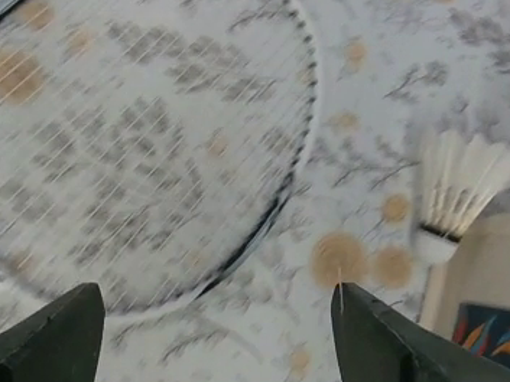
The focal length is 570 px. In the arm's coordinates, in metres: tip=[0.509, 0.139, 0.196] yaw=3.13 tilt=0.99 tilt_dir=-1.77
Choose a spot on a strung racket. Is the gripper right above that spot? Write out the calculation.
Strung racket: at (124, 129)
Where the gripper would land: (127, 287)
Error right in the image ≈ -0.003 m
Error up in the image ≈ 0.090 m
Image right, in the arm's axes = (cos(yaw), sin(yaw)) = (cos(3.13), sin(3.13)) = (-1.000, 0.012)
Image up, in the arm's axes = (-sin(yaw), cos(yaw)) = (-0.012, -1.000)
Move = error right × image right + error up × image up = -0.003 × (-1.000, 0.012) + 0.090 × (-0.012, -1.000) = (0.002, -0.090) m
New position = tip + move = (0.509, 0.139) + (0.002, -0.090) = (0.511, 0.049) m
Distance to move = √(0.002² + (-0.090)²) = 0.090 m
Lined up (within 0.02 m)? 0.090 ≥ 0.02, so no
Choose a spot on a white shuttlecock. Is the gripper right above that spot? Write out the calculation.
White shuttlecock: at (463, 175)
Where the gripper would land: (127, 287)
Error right in the image ≈ 0.208 m
Error up in the image ≈ 0.069 m
Image right, in the arm's axes = (cos(yaw), sin(yaw)) = (cos(3.13), sin(3.13)) = (-1.000, 0.012)
Image up, in the arm's axes = (-sin(yaw), cos(yaw)) = (-0.012, -1.000)
Move = error right × image right + error up × image up = 0.208 × (-1.000, 0.012) + 0.069 × (-0.012, -1.000) = (-0.209, -0.067) m
New position = tip + move = (0.509, 0.139) + (-0.209, -0.067) = (0.300, 0.072) m
Distance to move = √((-0.209)² + (-0.067)²) = 0.219 m
Lined up (within 0.02 m)? 0.219 ≥ 0.02, so no
